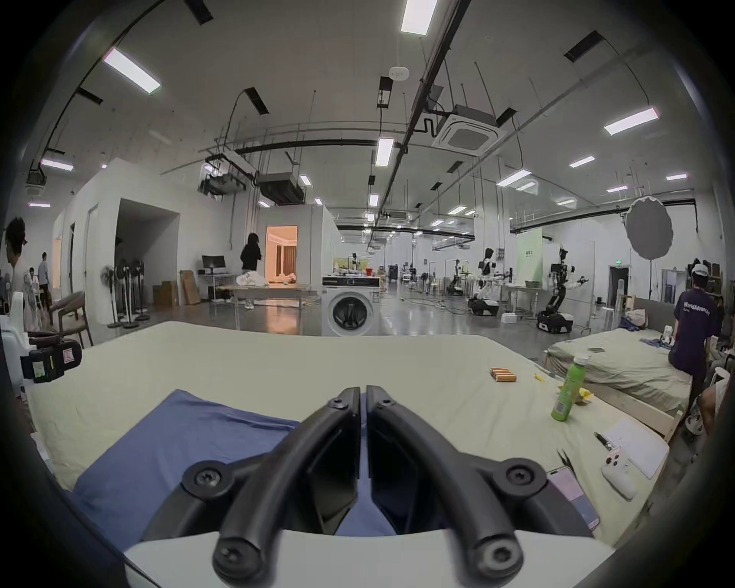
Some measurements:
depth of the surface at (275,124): 184.1 in
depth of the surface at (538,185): 253.5 in
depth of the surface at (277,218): 260.5 in
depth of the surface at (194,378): 20.2 in
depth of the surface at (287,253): 286.5 in
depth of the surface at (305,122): 186.3 in
